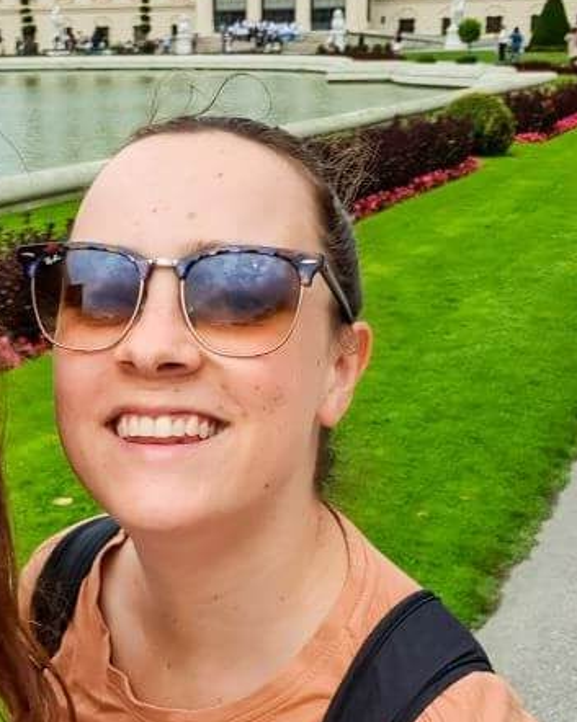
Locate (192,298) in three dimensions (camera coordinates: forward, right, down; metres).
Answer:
(1.52, -0.13, -0.08)

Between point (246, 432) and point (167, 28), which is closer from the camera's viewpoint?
point (246, 432)

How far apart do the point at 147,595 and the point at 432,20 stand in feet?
216

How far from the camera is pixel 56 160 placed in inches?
565

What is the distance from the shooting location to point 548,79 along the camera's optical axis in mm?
28143

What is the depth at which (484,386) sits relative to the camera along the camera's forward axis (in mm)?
7025

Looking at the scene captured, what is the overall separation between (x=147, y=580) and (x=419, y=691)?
0.47 meters

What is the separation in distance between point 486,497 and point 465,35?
159ft

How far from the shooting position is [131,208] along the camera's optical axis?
157cm

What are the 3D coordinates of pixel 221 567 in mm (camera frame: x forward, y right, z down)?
(1577, -92, 285)

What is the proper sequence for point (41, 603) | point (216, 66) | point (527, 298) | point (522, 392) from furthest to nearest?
point (216, 66), point (527, 298), point (522, 392), point (41, 603)

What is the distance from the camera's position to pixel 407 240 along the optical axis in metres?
11.2

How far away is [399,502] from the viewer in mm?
5383

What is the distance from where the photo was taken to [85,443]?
153 centimetres

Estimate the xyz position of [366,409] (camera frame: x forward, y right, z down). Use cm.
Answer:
(663, 44, 28)

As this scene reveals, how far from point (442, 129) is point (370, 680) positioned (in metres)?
14.8

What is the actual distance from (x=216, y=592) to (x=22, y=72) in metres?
48.1

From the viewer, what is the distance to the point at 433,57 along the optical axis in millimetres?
44629

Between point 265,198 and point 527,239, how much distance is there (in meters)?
9.91

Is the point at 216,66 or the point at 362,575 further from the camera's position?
the point at 216,66

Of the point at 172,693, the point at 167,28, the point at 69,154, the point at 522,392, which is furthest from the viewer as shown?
the point at 167,28

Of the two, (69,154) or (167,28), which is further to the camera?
(167,28)

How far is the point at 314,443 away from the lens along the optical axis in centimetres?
175
